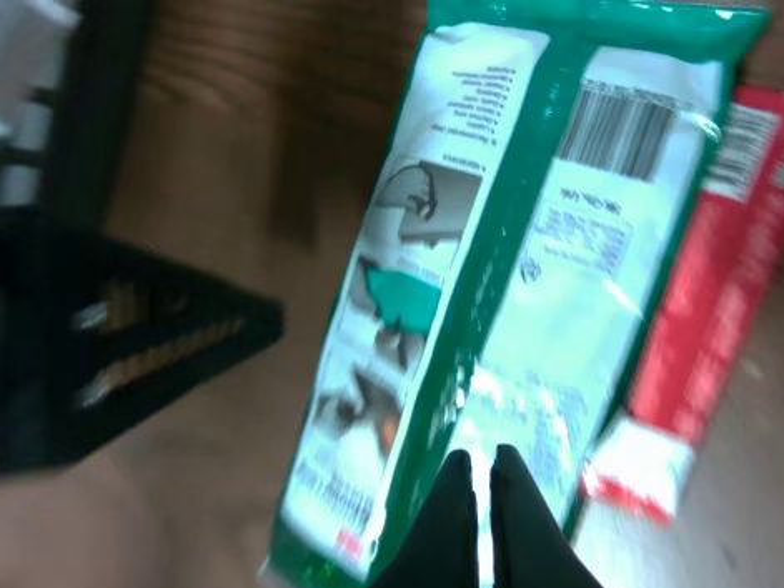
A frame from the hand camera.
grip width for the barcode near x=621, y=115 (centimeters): 3.5
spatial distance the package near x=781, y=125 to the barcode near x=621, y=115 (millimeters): 53
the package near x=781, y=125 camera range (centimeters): 18.2
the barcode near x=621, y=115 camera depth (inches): 7.7
